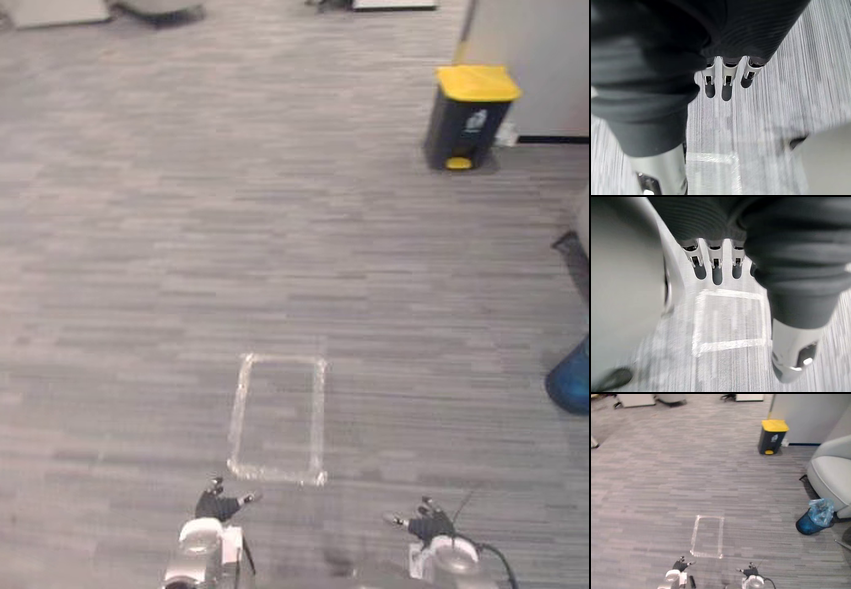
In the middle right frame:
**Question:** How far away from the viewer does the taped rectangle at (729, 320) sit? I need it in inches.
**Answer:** Around 25.8 inches

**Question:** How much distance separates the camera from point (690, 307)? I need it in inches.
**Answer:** Around 22.6 inches

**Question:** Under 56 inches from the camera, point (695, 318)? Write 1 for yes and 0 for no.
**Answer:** 1

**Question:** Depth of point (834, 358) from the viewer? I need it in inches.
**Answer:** Around 43.1 inches

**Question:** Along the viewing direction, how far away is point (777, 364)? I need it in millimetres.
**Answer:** Around 74 millimetres

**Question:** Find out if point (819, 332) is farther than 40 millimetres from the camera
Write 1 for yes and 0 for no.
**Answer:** 1

